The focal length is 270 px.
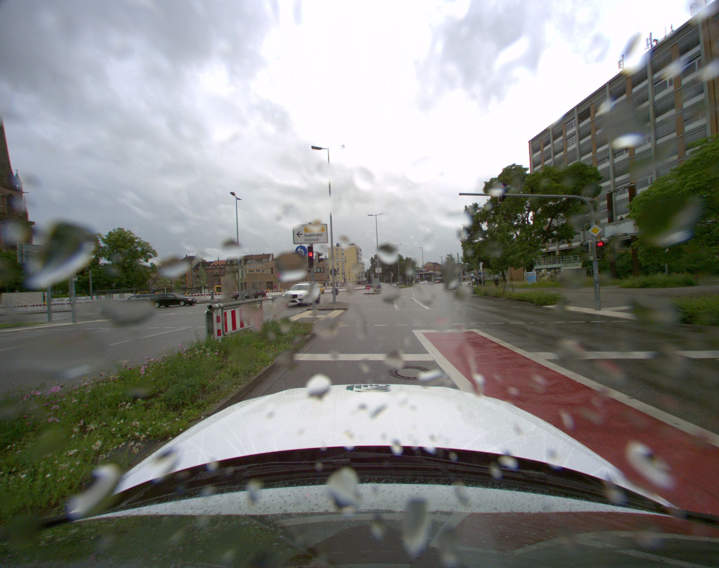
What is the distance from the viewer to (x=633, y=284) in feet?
72.1

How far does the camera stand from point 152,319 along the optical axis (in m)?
13.8

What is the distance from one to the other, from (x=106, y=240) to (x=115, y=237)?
229cm

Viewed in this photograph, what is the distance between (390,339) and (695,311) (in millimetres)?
9209

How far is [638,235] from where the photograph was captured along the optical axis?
45.8ft

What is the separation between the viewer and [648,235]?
13.7 meters

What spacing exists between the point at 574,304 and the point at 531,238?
29.8 m

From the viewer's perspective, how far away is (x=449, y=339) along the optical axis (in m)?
7.31

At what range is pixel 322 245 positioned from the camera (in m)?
13.7

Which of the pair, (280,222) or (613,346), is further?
(280,222)

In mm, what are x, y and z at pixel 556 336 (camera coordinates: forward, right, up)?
(7091, 5068, -1415)

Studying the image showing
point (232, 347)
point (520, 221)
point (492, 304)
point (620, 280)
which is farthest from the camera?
point (520, 221)

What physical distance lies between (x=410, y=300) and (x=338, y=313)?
10339mm

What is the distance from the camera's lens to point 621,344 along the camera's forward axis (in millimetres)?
6095

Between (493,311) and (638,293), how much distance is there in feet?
39.2

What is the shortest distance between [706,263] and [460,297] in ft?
90.9

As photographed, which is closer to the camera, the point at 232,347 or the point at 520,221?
the point at 232,347

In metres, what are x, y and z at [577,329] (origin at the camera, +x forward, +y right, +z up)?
(8.05, 6.38, -1.40)

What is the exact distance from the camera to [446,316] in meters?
12.1

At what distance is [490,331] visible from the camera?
8175mm

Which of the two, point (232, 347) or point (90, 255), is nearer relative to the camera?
point (232, 347)

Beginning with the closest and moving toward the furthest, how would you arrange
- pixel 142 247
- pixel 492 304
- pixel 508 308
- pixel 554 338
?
pixel 554 338 → pixel 508 308 → pixel 492 304 → pixel 142 247

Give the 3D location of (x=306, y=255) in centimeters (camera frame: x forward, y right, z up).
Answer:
(1324, -286, 131)
